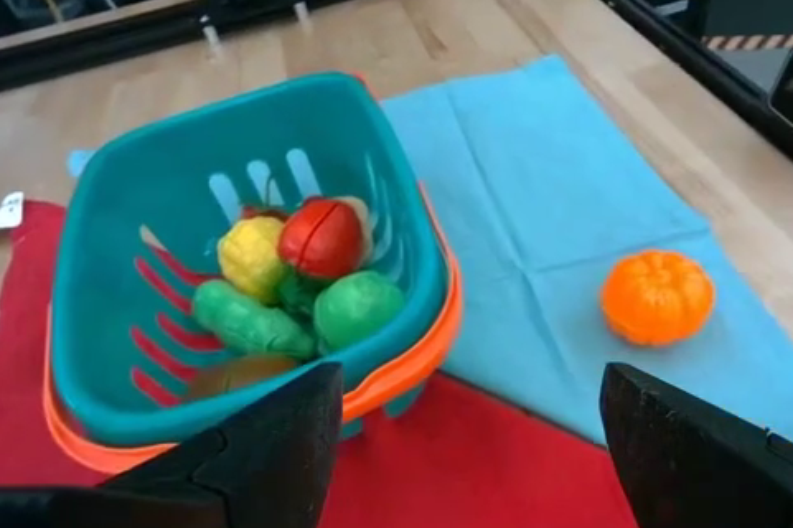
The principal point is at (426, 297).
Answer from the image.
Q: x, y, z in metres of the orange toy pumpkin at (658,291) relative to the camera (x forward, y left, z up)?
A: (0.258, -0.112, 0.004)
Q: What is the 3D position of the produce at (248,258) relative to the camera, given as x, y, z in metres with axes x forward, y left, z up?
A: (0.310, 0.104, 0.024)
